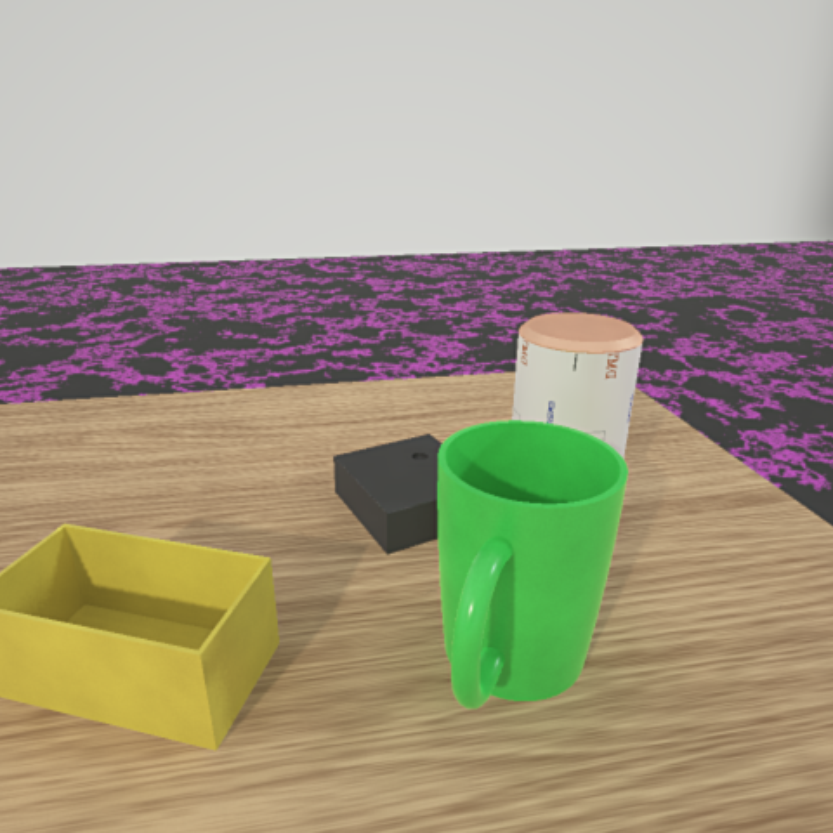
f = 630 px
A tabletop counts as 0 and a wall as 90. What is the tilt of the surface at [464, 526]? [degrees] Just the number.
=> 89
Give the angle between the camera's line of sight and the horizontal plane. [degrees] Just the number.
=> 24
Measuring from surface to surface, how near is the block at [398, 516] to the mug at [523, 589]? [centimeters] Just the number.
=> 5.5
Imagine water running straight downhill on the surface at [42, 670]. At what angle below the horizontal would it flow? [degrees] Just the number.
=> 90
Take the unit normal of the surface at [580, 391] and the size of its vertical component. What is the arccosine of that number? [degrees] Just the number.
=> 90
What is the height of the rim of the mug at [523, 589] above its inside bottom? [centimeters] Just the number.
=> 9.3
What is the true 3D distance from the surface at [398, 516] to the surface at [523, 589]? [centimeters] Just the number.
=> 12.5
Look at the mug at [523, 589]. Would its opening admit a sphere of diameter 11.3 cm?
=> Nope.
